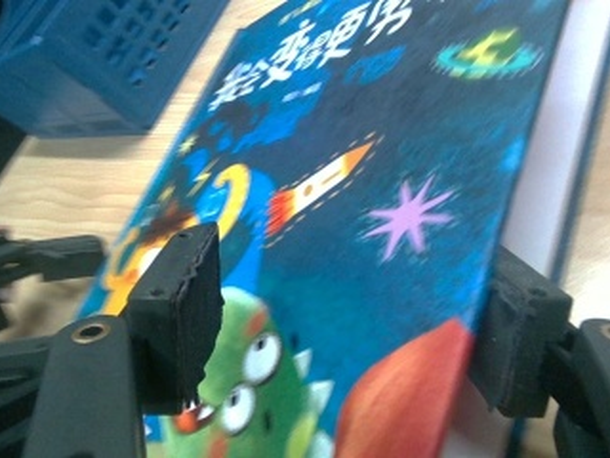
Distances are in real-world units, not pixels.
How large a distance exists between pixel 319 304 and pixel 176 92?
268 mm

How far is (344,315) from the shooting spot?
0.097m

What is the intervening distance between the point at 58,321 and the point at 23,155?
0.327 m

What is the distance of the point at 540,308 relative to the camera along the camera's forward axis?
0.229 feet

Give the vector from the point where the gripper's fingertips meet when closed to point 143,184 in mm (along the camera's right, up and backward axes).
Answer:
(-113, 39, -161)

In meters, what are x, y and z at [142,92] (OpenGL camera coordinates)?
(-0.123, 0.103, -0.307)

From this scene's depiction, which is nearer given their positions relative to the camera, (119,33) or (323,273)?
(323,273)

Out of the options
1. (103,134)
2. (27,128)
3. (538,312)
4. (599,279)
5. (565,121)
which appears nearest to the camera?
(538,312)

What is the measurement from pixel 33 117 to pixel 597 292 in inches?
18.59

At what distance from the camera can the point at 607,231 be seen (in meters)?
0.117

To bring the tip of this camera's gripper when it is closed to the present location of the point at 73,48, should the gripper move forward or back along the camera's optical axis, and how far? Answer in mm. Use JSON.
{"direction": "forward", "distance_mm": 159}

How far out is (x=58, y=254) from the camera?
231 millimetres

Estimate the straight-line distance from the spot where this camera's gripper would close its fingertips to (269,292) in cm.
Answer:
2.9

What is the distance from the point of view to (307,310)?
11.2 cm

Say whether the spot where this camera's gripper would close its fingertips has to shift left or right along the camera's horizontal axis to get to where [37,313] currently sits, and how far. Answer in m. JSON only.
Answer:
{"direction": "left", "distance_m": 0.187}

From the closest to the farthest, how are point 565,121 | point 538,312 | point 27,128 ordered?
point 538,312 < point 565,121 < point 27,128

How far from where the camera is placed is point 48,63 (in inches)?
10.79

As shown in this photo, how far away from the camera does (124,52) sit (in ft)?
0.974

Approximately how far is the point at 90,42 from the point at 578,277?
313 mm

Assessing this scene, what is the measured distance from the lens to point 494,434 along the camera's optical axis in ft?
0.291

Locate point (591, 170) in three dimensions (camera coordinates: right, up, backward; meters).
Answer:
(0.086, 0.017, -0.126)

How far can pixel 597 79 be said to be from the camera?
13.7 cm

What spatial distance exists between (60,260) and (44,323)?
0.059m

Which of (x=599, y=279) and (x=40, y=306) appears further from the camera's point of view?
(x=40, y=306)

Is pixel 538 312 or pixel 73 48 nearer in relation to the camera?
pixel 538 312

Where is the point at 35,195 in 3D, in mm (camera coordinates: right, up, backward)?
(-261, 32, -388)

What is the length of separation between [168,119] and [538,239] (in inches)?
10.26
